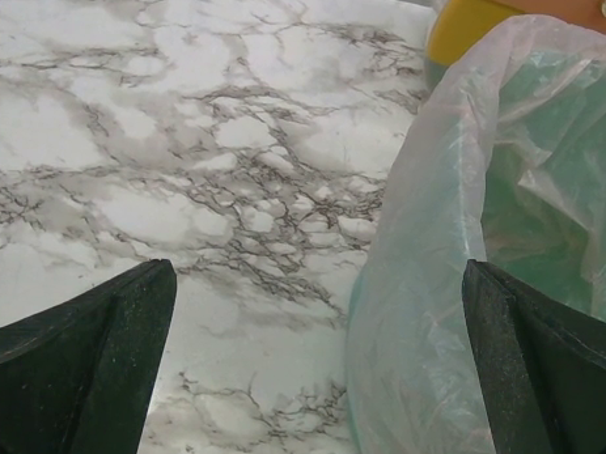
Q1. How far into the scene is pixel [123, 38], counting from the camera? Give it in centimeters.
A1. roughly 53.3 cm

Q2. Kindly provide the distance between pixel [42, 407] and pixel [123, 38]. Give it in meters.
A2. roughly 0.519 m

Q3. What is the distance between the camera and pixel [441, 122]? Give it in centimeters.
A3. roughly 22.3 cm

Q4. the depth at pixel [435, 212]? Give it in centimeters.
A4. roughly 20.5 cm

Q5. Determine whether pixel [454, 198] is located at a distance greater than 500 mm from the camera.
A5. no

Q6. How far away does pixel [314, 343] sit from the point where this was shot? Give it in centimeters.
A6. roughly 42.6 cm

